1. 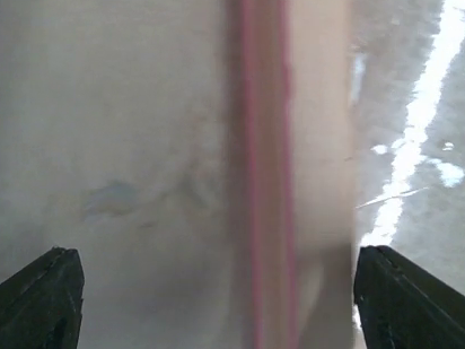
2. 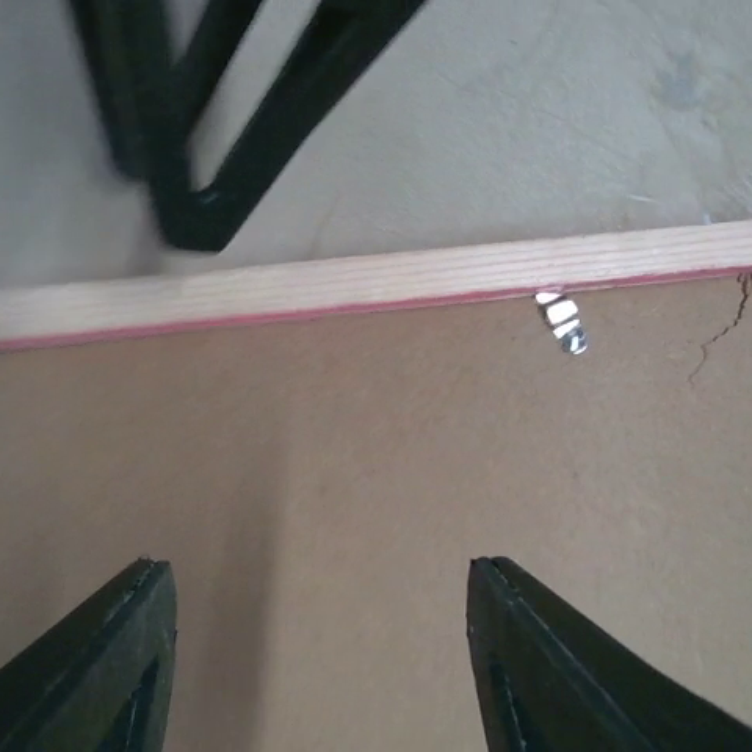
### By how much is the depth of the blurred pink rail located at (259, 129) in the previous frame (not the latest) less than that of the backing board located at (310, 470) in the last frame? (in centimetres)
5

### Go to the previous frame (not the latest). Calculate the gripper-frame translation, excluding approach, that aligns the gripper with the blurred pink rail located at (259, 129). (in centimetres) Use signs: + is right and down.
(1, -2)

